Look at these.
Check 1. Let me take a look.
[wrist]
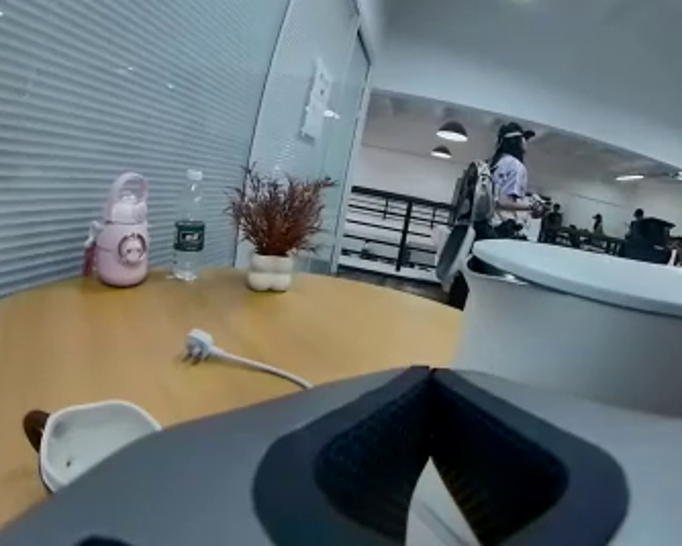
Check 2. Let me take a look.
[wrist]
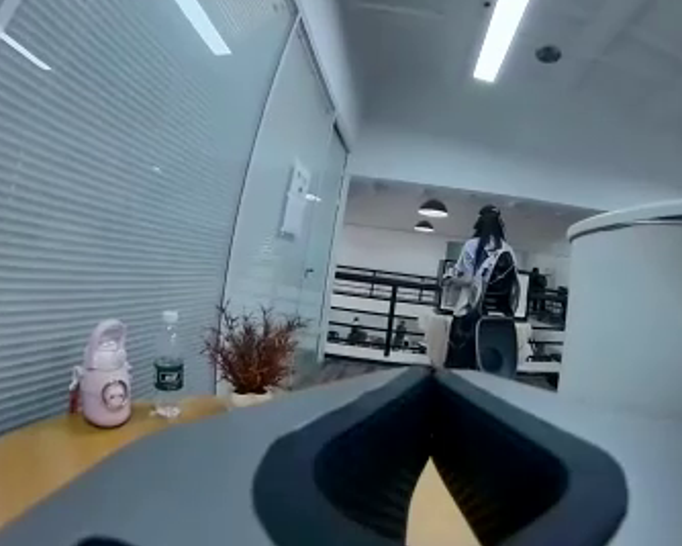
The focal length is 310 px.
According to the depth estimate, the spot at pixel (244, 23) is 0.995 m from the camera.
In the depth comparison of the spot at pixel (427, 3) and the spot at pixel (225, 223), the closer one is the spot at pixel (225, 223).
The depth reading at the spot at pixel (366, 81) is 3.167 m.
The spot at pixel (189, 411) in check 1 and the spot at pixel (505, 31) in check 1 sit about 4.096 m from each other.
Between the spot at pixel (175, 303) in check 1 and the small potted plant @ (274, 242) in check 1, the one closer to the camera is the spot at pixel (175, 303) in check 1.
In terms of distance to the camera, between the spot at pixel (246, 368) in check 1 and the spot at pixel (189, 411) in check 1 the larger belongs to the spot at pixel (246, 368) in check 1.
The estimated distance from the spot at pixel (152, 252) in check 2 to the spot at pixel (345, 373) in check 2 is 2.550 m.
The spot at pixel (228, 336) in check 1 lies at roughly 0.497 m from the camera.
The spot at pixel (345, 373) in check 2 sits 3.166 m from the camera.
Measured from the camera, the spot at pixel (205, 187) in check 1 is 1.078 m away.
